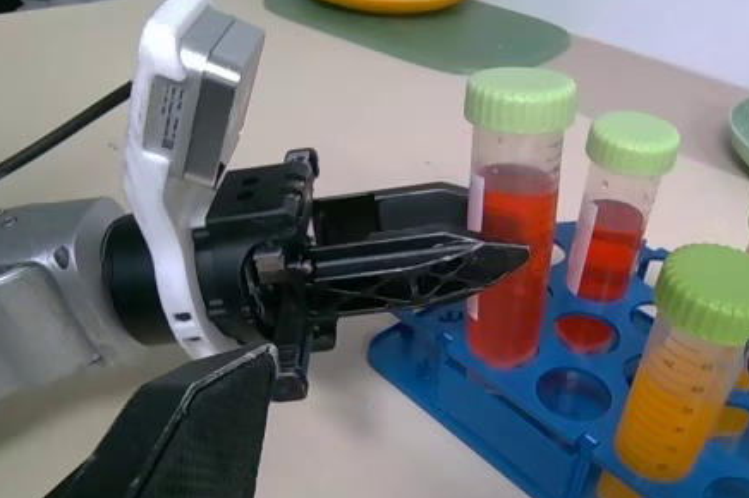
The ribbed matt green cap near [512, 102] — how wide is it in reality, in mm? about 33 millimetres
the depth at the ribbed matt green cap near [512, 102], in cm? about 19.5 centimetres
